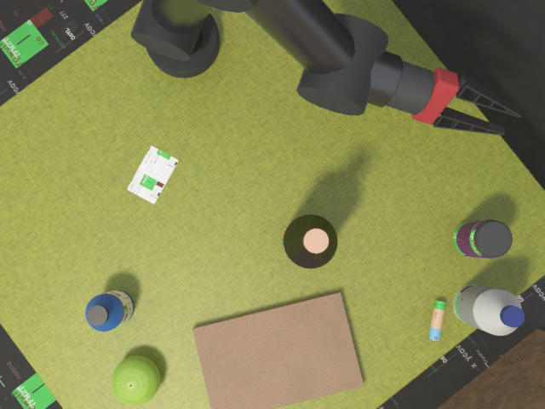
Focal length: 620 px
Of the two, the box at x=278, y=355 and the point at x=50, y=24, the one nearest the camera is the box at x=278, y=355.
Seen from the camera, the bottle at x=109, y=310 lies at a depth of 93.7 centimetres.
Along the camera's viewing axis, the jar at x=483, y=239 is 92.9 centimetres out.
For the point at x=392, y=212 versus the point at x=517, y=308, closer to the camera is the point at x=517, y=308.
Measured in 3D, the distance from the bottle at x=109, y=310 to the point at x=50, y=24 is 113.4 centimetres.
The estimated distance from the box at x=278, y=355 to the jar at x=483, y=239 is 37.5 centimetres.
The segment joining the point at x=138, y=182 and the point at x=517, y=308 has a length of 63.1 centimetres.
